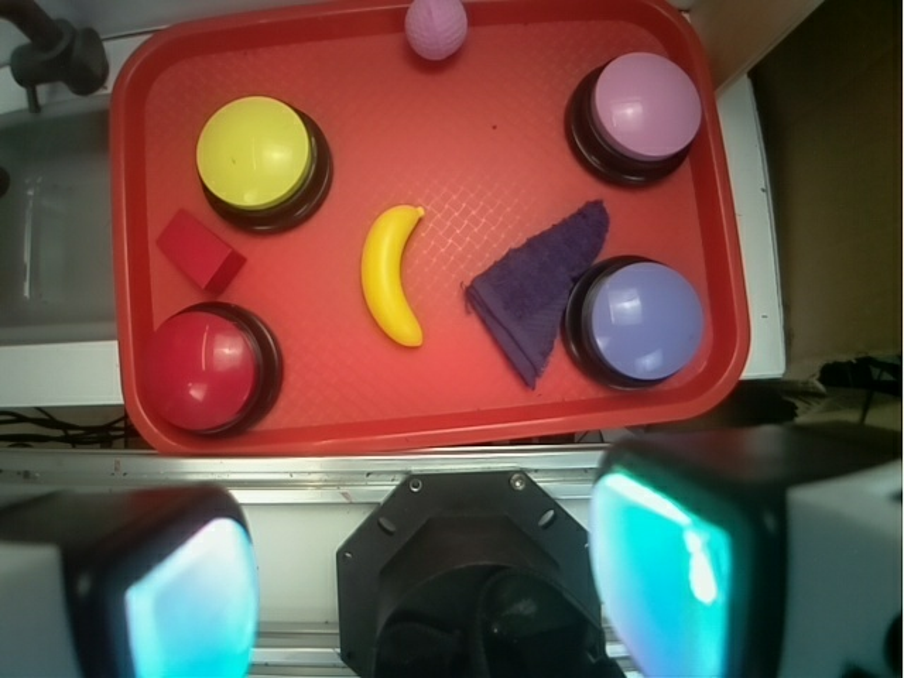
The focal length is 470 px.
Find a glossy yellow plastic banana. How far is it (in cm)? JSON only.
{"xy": [391, 276], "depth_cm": 27.9}
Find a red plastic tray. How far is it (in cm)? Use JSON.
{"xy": [424, 410], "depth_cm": 29.3}
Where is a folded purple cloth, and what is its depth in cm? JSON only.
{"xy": [537, 283], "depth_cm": 28.8}
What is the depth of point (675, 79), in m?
0.277
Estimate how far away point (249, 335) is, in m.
0.268
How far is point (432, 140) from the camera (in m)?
0.301
